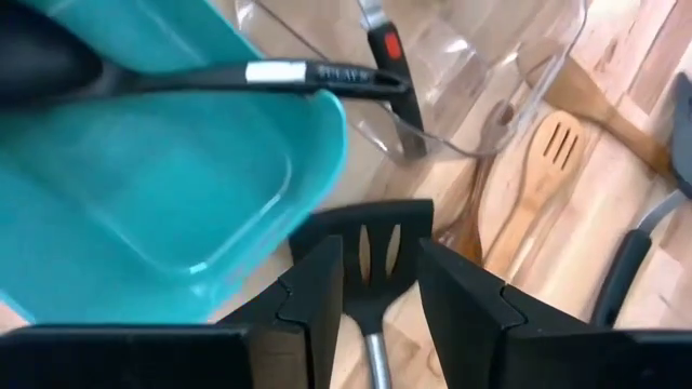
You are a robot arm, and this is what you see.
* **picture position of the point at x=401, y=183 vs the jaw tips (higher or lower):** Higher.
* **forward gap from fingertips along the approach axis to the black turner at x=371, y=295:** 6.3 in.
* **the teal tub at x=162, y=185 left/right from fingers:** Left 6.4 in.
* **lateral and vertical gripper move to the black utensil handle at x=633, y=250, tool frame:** Right 11.4 in; down 4.8 in.
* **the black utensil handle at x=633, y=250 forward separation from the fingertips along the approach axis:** 9.1 in.
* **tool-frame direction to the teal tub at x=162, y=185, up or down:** Down.
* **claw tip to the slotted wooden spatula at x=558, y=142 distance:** 13.5 in.
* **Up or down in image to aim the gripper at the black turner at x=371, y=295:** Down.
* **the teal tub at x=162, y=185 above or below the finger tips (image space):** Above.
